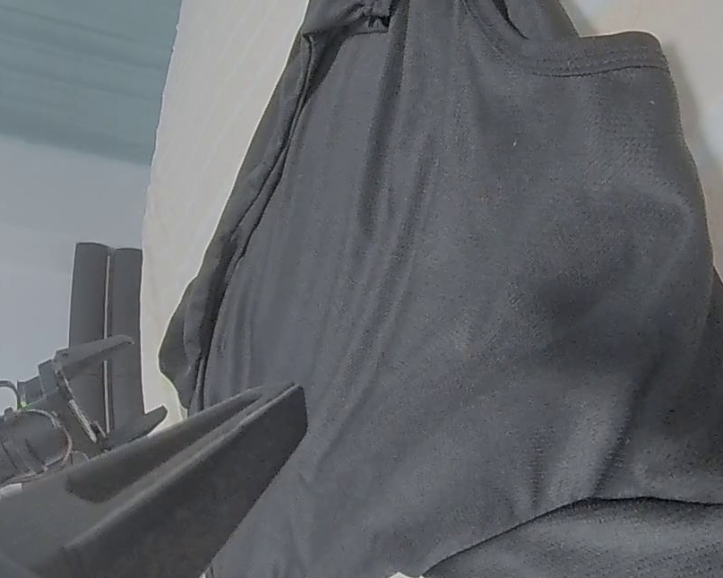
Measure the surface at 285,356 to the surface at 646,177, straight line. Answer in inches.
That's roughly 10.2 in.
Depth-wise, which is further back, the surface at 285,356 or the surface at 692,339?
The surface at 285,356.
distance from camera to the surface at 459,461? Answer in inches.
Roughly 6.9 in from the viewpoint.
how far away is the surface at 653,197 from the camera in this shot
Answer in inches.
It's roughly 3.9 in from the lens.
whats closer to the camera the surface at 429,465 or the surface at 658,448
I'd say the surface at 658,448.
Estimate the camera's range to the surface at 646,177. Answer in inches.
The surface at 646,177 sits about 3.9 in away.
Could you work out the distance between the surface at 658,448 and the surface at 653,197? Answer in inches.
My estimate is 2.6 in.
